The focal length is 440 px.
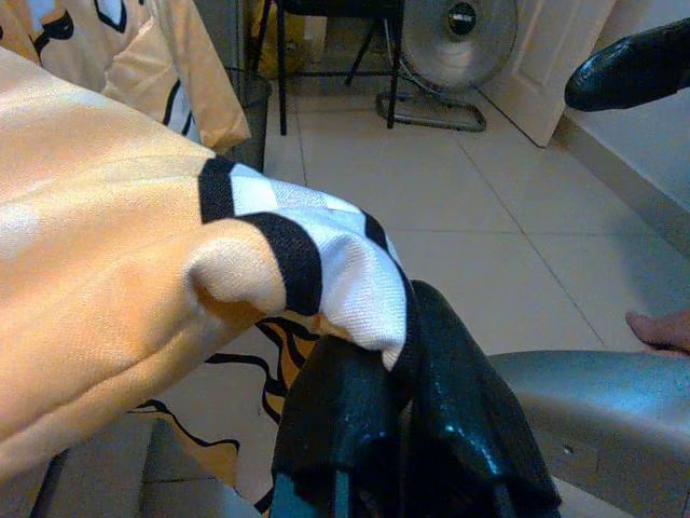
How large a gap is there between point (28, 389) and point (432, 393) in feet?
0.216

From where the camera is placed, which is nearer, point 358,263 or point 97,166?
point 358,263

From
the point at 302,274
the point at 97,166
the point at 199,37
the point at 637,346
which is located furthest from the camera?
the point at 637,346

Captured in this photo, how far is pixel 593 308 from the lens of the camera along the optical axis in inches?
36.18

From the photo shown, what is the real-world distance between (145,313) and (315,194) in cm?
3.8

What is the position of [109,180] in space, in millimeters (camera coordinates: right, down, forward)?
(-48, -16, 89)

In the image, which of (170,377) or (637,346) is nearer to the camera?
(170,377)

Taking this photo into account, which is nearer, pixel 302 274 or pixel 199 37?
pixel 302 274

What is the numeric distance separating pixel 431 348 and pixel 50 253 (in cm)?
7.1

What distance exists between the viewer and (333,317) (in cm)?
6.6

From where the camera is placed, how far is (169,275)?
0.223 ft

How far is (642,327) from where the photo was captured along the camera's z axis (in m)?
0.888

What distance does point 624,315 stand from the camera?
0.919 metres

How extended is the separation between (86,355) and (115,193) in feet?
0.101

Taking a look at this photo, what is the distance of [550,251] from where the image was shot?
1.039 metres

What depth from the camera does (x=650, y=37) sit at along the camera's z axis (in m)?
0.177

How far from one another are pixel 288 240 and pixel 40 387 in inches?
1.96

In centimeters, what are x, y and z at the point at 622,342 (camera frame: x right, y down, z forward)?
(54.3, 16.0, 86.4)

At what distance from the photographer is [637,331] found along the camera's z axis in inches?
34.97

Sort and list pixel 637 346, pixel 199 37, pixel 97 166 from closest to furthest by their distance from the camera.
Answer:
pixel 97 166
pixel 199 37
pixel 637 346

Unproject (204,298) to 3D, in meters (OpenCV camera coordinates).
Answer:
(-0.023, 0.006, 0.070)

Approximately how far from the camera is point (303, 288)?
2.51 inches
